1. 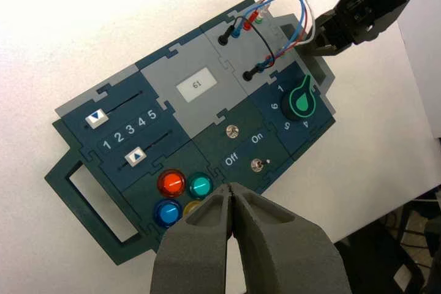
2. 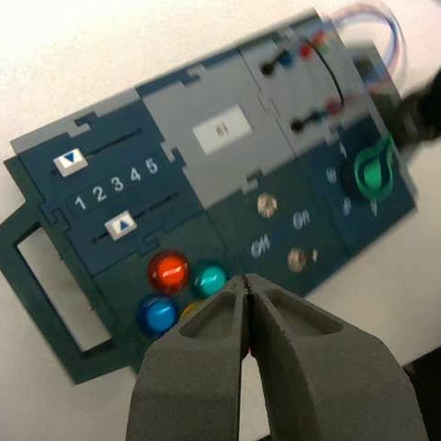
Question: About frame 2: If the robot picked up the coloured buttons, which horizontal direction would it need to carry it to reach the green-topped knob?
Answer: right

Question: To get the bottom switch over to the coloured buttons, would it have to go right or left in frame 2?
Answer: left

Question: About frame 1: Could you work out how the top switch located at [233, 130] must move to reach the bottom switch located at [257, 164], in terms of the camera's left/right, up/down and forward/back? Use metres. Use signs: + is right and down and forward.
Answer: [+0.031, +0.044, +0.004]

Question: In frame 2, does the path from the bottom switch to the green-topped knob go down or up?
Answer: up

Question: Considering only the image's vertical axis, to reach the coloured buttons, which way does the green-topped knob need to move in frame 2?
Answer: down

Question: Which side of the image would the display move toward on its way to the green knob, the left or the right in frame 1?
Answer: right

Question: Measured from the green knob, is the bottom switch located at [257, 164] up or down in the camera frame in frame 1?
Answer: down

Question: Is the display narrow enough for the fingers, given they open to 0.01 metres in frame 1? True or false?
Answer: false

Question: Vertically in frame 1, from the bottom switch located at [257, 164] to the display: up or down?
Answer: up

